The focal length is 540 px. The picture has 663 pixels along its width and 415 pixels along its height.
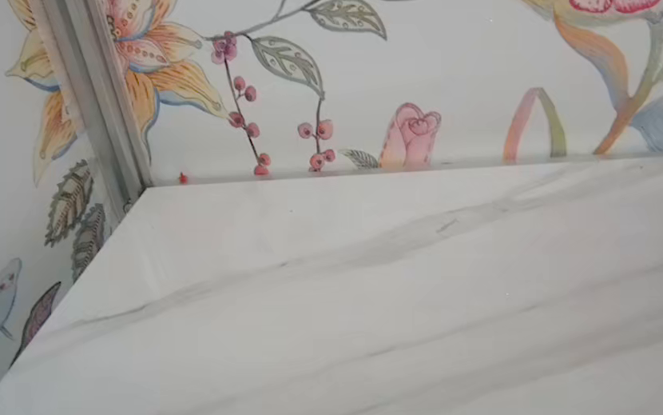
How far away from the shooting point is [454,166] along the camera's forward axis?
1.639 ft

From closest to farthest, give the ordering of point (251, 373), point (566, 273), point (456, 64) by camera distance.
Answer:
1. point (251, 373)
2. point (566, 273)
3. point (456, 64)

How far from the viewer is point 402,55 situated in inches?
18.54

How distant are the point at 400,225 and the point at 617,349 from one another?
0.16m

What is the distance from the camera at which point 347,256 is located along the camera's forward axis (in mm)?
369

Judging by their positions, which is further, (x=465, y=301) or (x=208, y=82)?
(x=208, y=82)

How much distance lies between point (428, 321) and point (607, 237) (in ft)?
0.44

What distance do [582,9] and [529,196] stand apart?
146mm

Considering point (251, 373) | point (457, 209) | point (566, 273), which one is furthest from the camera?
point (457, 209)

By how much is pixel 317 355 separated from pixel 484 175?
0.719ft

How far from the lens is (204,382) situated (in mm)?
280

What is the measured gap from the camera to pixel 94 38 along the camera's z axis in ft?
1.55

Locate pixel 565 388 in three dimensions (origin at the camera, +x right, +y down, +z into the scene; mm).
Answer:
(109, 81, 258)

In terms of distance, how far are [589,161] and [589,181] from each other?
0.203 ft

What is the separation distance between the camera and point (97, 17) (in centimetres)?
47.2

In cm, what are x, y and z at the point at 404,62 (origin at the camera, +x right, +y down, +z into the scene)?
(5.8, -11.1, 47.3)

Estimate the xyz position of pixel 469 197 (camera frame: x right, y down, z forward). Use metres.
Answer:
(0.100, -0.005, 0.415)

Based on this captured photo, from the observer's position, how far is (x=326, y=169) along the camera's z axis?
0.52 metres

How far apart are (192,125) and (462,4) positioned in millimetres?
258

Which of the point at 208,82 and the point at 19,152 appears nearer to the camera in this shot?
the point at 19,152

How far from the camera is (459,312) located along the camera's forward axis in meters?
0.31

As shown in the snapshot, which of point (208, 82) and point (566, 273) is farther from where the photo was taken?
point (208, 82)

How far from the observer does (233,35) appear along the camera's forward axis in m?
0.48
